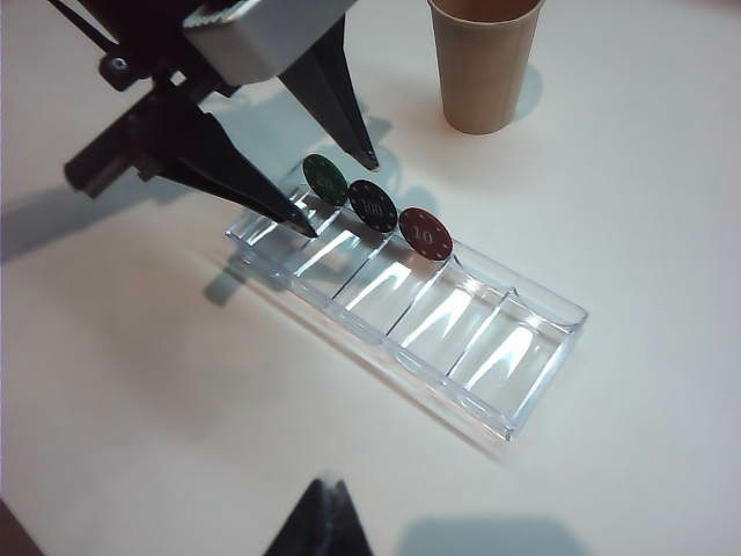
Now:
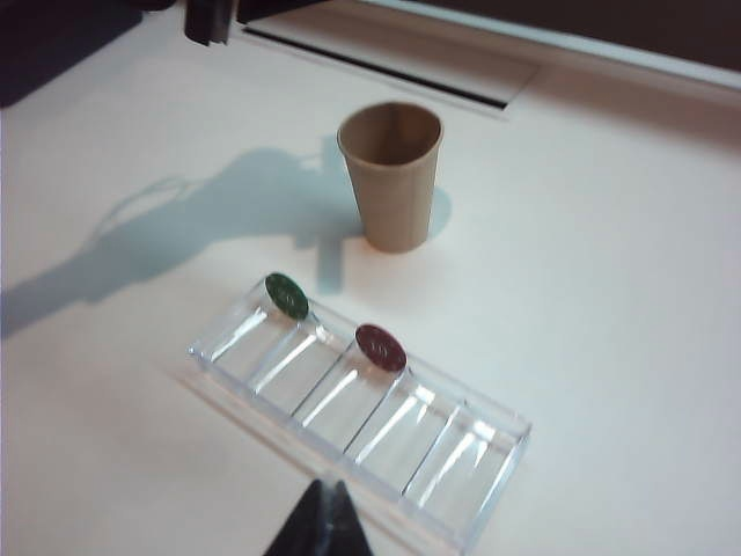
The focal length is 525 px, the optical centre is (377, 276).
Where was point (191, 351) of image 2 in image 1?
[229, 234]
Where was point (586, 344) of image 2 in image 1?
[651, 235]
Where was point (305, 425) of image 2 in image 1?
[347, 309]
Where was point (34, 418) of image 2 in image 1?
[74, 296]
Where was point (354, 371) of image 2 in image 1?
[397, 258]
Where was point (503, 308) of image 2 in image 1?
[560, 196]
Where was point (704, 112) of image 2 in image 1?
out of view
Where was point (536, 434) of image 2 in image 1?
[592, 326]
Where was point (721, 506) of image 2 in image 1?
out of view
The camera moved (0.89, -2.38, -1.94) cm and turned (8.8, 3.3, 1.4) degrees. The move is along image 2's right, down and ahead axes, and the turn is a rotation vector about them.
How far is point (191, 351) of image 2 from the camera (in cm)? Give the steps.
Same point in image 1: (229, 234)
Lens distortion: small
With the camera's turn undone = (229, 234) rotated by (-8.8, -3.3, -1.4) degrees = (196, 319)
Parallax in y = 319 - 351 = -32 px
Pixels from centre = 319 - 276 = 43 px
Depth = (focal length · move down - pixels from centre · move ahead) / parallax = (525 · (-2.38) - 43 · (-1.94)) / (-32) = (-1249.5 - (-83.42)) / (-32) = -1166.08 / (-32) = 36.4 cm
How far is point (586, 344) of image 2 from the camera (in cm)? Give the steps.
Same point in image 1: (651, 235)
Lens distortion: small
With the camera's turn undone = (651, 235) rotated by (-8.8, -3.3, -1.4) degrees = (613, 310)
Parallax in y = 310 - 344 = -34 px
Pixels from centre = 310 - 276 = 34 px
Depth = (focal length · move down - pixels from centre · move ahead) / parallax = (525 · (-2.38) - 34 · (-1.94)) / (-34) = (-1249.5 - (-65.96)) / (-34) = -1183.54 / (-34) = 34.8 cm
